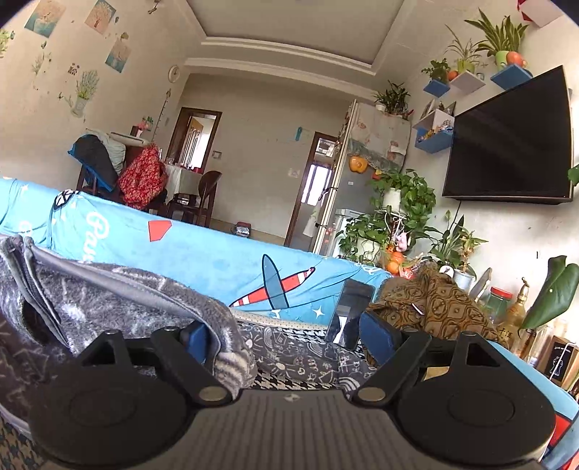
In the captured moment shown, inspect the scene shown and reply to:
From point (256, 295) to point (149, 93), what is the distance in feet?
10.77

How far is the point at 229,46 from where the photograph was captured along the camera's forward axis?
2.57 m

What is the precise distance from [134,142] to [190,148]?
3.02 m

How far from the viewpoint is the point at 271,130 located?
4.29 metres

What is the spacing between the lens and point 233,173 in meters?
4.40

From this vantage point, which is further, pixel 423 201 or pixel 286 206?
pixel 286 206

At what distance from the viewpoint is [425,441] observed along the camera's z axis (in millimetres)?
38

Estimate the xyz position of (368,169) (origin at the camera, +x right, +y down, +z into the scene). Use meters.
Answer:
(0.703, -0.745, 2.313)

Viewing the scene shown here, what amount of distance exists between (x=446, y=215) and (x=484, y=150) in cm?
47.5

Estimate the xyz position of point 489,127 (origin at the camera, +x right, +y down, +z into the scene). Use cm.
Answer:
(94.7, -59.3, 93.2)

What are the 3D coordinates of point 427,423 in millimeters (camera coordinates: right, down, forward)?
(28, 36, 42)

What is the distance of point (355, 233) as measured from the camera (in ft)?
5.42

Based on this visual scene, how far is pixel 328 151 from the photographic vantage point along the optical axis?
4.48 metres

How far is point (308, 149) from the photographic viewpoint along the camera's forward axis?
14.380ft

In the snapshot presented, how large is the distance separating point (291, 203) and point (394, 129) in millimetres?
2491

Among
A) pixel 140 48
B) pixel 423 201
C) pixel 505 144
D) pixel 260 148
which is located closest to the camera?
pixel 505 144

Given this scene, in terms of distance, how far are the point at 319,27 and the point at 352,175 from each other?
1.67 metres

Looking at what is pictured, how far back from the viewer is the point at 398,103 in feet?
8.10

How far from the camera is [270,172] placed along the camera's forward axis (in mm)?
4403

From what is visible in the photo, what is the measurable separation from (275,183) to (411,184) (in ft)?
10.51

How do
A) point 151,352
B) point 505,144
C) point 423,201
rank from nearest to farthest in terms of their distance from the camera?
point 151,352 < point 505,144 < point 423,201

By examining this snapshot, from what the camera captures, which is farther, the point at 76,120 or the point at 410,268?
the point at 76,120

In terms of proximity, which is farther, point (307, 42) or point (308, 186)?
point (308, 186)
